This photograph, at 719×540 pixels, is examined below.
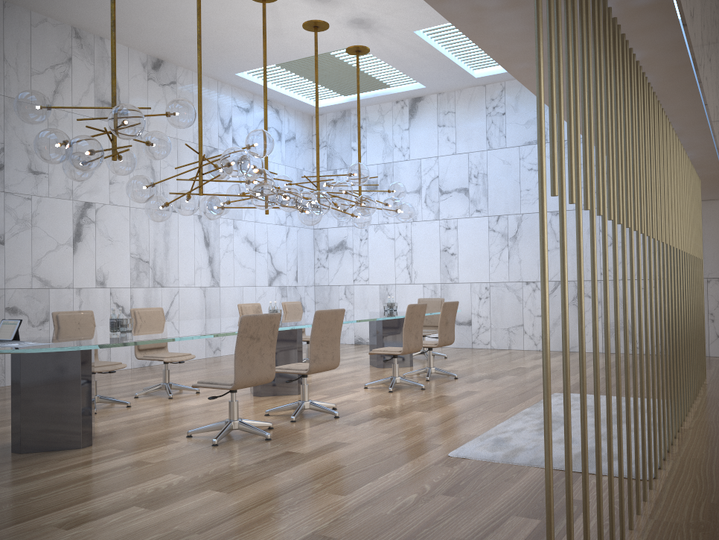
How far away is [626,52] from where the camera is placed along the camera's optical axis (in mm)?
3444

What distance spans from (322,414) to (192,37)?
21.3 ft

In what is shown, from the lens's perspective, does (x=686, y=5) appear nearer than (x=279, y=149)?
Yes

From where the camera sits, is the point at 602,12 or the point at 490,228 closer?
the point at 602,12

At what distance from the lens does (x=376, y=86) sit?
42.1ft

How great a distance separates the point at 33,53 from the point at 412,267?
7.57m

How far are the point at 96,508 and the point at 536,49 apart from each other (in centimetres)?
323

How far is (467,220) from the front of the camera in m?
12.7

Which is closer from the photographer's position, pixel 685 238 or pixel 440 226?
pixel 685 238

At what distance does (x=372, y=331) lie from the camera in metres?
9.99

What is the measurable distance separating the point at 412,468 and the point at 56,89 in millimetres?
7715

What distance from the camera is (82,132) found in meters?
9.53

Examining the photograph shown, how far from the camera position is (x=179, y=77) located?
11199mm

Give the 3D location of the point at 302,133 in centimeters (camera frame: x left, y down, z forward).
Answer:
(123, -294, 1426)

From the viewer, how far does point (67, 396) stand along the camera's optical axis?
16.3ft

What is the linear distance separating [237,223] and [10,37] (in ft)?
16.0

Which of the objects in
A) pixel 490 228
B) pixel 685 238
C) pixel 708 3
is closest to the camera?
pixel 708 3

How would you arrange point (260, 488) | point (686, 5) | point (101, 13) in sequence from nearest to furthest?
point (686, 5)
point (260, 488)
point (101, 13)

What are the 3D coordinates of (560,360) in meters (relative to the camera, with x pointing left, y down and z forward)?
(-3.13, 1.42, 10.31)

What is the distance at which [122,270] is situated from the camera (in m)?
10.1

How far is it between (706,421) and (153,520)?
4.61 m

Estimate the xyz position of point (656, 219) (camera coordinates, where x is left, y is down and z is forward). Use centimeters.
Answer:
(-196, -33, 437)

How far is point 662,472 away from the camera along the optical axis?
4.13 metres
